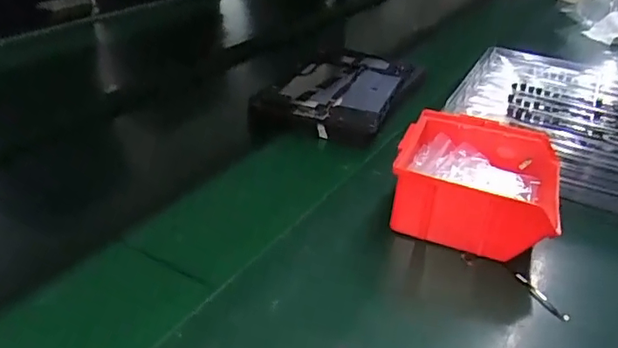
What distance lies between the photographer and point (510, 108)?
21.18 inches

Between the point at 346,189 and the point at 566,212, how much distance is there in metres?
0.203

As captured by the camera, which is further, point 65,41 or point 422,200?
point 65,41

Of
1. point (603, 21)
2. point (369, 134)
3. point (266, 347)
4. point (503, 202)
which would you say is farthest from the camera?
point (603, 21)

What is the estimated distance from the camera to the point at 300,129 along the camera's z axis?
617 mm

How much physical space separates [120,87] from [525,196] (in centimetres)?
71.4

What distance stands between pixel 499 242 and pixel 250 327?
0.205 m

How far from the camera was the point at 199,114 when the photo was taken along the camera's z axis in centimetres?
94.2

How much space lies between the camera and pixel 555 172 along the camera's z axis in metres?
0.481

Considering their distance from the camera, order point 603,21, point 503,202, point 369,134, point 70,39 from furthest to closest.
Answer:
point 603,21
point 70,39
point 369,134
point 503,202

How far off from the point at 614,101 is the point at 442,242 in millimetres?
286

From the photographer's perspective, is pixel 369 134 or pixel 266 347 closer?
pixel 266 347

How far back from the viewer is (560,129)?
0.500 m

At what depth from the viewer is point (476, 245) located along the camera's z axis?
428 millimetres

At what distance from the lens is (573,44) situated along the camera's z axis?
0.922m

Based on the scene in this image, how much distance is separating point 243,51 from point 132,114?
27.1 centimetres

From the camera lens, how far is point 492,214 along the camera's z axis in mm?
404

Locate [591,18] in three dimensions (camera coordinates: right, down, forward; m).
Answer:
(0.540, -0.296, 0.997)

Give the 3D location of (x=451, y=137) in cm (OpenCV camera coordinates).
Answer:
(13.8, -3.5, 50.7)

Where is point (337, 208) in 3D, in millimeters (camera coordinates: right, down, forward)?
(25, 30, 466)

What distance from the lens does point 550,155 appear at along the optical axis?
1.582 feet

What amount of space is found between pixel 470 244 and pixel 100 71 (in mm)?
713

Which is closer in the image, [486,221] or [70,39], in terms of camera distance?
[486,221]
